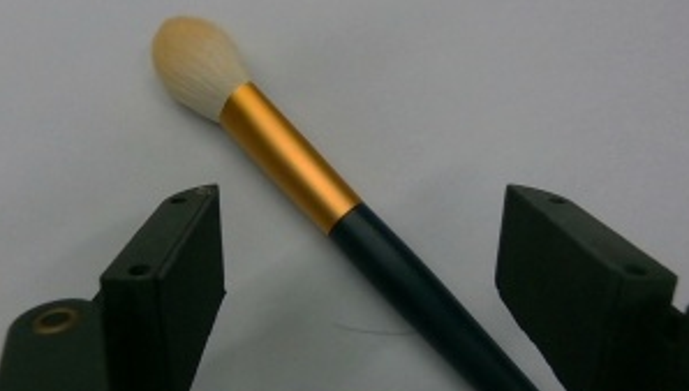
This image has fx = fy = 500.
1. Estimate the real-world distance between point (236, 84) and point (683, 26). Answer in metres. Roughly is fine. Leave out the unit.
0.15
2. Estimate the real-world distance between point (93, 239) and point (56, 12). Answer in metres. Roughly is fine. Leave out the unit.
0.08
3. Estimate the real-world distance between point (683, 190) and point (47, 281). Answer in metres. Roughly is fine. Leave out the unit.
0.18
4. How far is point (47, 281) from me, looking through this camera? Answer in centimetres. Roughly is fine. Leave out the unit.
13
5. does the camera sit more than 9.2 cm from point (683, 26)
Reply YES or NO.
YES
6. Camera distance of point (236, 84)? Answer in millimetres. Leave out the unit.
143
